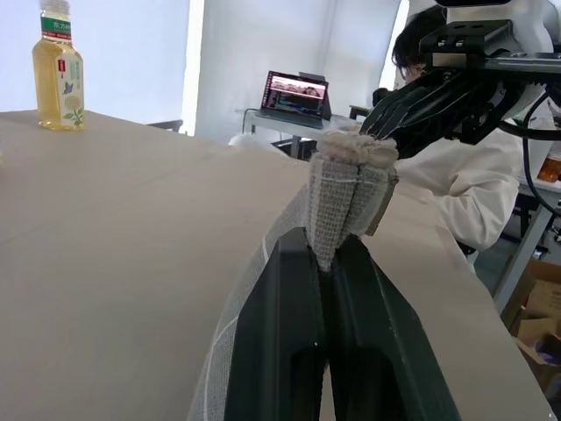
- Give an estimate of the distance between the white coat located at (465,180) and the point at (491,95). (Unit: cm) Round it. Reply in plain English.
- The distance from the white coat located at (465,180) to the point at (491,95) is 75 centimetres.
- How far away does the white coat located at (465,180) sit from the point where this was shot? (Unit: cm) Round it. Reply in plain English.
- Along the camera's viewing axis, the white coat located at (465,180) is 83 centimetres out.
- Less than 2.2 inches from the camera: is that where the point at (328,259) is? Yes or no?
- No
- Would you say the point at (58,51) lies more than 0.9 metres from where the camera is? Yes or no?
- No
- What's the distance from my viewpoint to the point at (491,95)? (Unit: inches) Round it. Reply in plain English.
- Along the camera's viewing axis, the point at (491,95) is 7 inches out.
